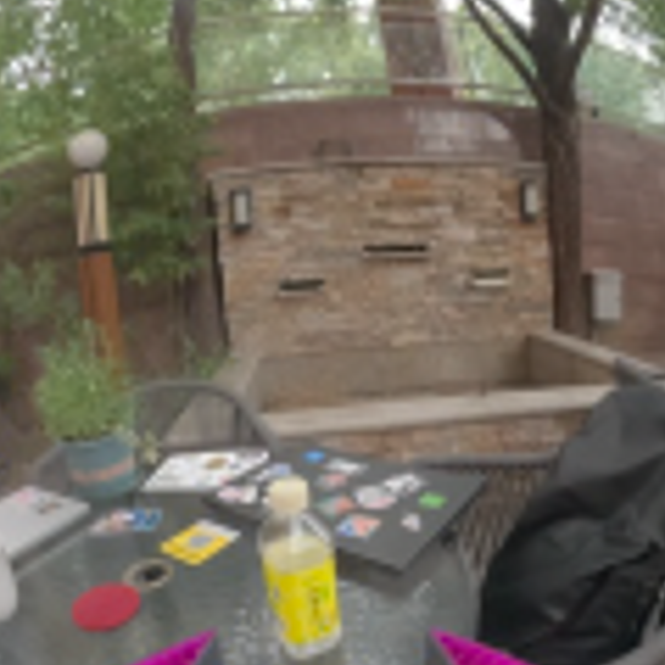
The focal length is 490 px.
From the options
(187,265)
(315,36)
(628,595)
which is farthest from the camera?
(315,36)

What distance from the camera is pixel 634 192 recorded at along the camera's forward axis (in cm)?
382.0

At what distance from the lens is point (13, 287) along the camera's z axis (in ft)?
7.773

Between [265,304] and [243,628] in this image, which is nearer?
[243,628]

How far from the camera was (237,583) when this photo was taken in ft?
1.648

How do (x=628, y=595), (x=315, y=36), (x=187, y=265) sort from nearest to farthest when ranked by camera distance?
(x=628, y=595) < (x=187, y=265) < (x=315, y=36)

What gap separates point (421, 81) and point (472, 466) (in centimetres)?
360.1

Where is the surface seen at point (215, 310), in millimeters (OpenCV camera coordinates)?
(-849, -185, 3511)

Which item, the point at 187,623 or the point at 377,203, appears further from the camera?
the point at 377,203

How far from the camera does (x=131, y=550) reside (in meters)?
0.586

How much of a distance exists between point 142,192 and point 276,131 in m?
1.196

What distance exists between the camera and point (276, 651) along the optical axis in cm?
37.8

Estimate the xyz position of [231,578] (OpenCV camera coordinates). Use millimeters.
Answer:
(-121, 285, 516)

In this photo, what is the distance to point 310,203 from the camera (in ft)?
11.513

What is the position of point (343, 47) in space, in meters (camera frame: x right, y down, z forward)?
(0.094, -2.349, 3.434)

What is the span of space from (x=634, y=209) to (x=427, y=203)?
2.106 metres

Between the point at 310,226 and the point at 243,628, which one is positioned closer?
the point at 243,628

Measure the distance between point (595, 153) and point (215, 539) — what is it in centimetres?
448.3

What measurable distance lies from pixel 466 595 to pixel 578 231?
385.3 cm

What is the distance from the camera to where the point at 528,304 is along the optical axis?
12.356ft

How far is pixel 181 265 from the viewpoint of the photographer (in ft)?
9.928

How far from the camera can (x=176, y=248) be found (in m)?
3.005

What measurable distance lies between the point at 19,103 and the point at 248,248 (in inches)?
84.28
